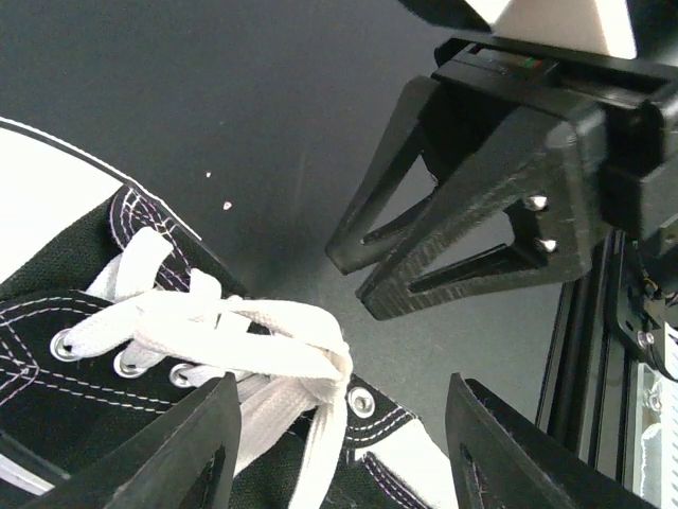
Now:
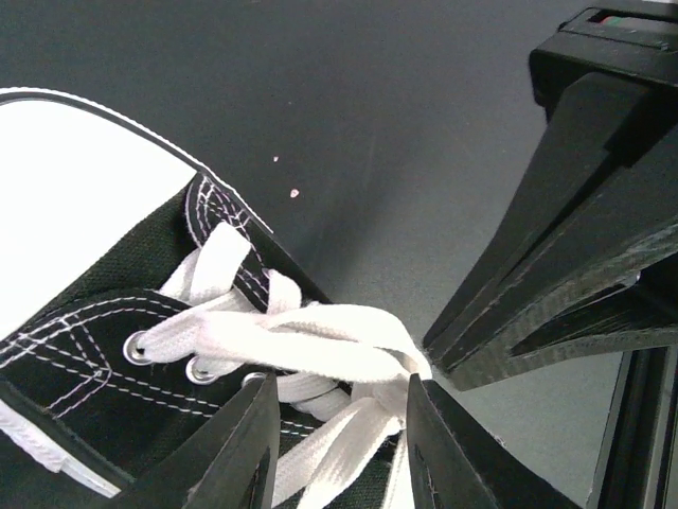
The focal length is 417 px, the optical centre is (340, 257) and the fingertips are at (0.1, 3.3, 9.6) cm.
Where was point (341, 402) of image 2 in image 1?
[261, 384]
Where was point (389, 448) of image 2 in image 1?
[304, 421]
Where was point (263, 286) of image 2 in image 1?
[184, 283]
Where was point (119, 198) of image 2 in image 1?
[44, 209]
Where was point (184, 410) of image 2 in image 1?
[114, 403]
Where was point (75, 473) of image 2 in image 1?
[3, 471]
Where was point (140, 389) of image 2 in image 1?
[68, 385]
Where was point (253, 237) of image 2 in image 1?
[179, 242]
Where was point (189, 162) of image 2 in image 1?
[115, 176]
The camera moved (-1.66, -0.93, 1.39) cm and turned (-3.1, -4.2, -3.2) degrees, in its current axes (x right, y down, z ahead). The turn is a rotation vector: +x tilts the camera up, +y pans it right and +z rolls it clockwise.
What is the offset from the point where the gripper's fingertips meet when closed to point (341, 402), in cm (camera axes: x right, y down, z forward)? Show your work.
In image 1: (261, 384)
Lens distortion: small
Without the rotation = (261, 384) rotated by (3.1, 4.2, 3.2) degrees = (287, 355)
Disparity in x = 287 - 341 = -54 px
Pixels from centre = 287 - 340 = -53 px
Depth = (focal length * move right - pixels from centre * move ahead) / disparity = (417 * (-1.66) - (-53) * 1.39) / (-54) = (-692.22 - (-73.67)) / (-54) = -618.55 / (-54) = 11.5 cm
Right of the camera = (x - centre x) * depth / focal length = (341 - 340) * 11.5 / 417 = 0.0 cm
Down from the camera = (y - centre y) * depth / focal length = (402 - 257) * 11.5 / 417 = 4.0 cm
Offset = (right, down, depth) - fingertips = (0.0, 4.0, 11.5) - (0.1, 3.3, 9.6) = (-0.1, 0.7, 1.9) cm
Would the fingertips close on that exact spot? maybe
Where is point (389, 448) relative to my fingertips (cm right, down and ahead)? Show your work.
In image 1: (304, 421)
Lens distortion: small
Without the rotation = (304, 421) rotated by (3.1, 4.2, 3.2) degrees = (327, 393)
Disparity in x = 327 - 389 = -62 px
Pixels from centre = 327 - 340 = -13 px
Depth = (focal length * move right - pixels from centre * move ahead) / disparity = (417 * (-1.66) - (-13) * 1.39) / (-62) = (-692.22 - (-18.07)) / (-62) = -674.15 / (-62) = 10.9 cm
Right of the camera = (x - centre x) * depth / focal length = (389 - 340) * 10.9 / 417 = 1.3 cm
Down from the camera = (y - centre y) * depth / focal length = (448 - 257) * 10.9 / 417 = 5.0 cm
Offset = (right, down, depth) - fingertips = (1.3, 5.0, 10.9) - (0.1, 3.3, 9.6) = (1.2, 1.7, 1.3) cm
Would the fingertips close on that exact spot? no
